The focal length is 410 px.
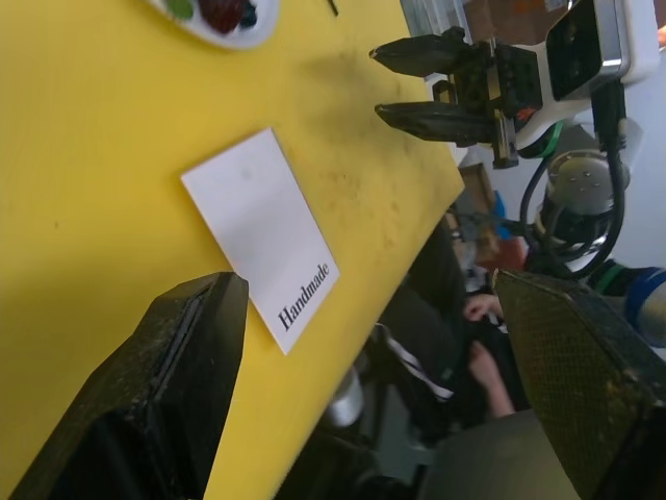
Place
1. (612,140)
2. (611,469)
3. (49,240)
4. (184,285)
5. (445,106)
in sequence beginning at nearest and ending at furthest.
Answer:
(611,469) < (184,285) < (49,240) < (612,140) < (445,106)

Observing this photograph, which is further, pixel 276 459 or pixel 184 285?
pixel 276 459

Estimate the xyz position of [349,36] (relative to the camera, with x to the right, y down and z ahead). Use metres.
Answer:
(0.012, -0.171, 0.318)

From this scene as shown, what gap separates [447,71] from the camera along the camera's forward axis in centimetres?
27.2

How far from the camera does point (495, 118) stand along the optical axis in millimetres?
247

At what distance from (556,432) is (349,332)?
186 mm

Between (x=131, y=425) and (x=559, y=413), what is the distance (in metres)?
0.07

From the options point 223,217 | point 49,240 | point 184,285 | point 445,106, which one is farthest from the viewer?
point 445,106

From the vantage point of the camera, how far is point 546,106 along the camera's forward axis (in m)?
0.24

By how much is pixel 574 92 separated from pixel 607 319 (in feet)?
0.63

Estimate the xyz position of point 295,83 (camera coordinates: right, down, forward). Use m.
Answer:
(-0.023, -0.102, 0.243)

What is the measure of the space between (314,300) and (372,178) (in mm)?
130

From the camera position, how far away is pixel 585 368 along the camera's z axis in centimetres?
6.8

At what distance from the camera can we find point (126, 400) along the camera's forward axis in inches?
2.25

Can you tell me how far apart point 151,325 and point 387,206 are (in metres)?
0.28

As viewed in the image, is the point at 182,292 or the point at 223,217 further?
the point at 223,217

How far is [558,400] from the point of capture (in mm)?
76

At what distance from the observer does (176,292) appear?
0.265ft

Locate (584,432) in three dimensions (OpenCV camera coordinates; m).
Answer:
(0.041, 0.029, 0.068)

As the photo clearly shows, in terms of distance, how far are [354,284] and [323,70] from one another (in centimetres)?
14.4

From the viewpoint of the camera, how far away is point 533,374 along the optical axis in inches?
3.35

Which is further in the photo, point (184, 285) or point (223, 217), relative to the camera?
point (223, 217)

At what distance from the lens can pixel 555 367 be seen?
76 mm
